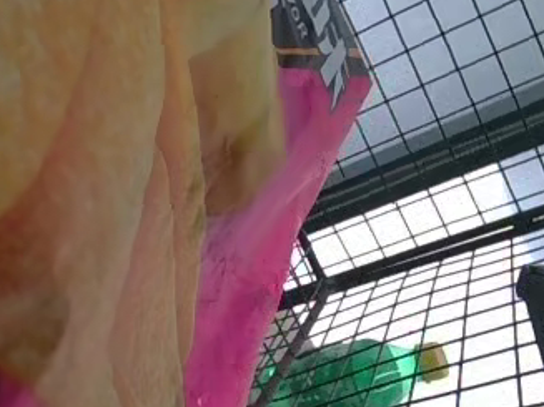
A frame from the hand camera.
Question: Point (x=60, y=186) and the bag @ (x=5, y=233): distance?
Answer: approximately 0.6 cm

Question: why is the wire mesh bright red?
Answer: the wire mesh is actually black, not red.

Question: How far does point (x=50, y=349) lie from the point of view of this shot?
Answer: approximately 5.7 cm

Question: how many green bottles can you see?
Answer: just one

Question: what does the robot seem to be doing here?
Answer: it seems to be handling a bag of snacks at a black wire basket or rack.

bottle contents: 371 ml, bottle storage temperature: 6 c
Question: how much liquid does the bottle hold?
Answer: 371 ml

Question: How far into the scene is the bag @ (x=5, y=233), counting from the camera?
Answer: approximately 5.5 cm

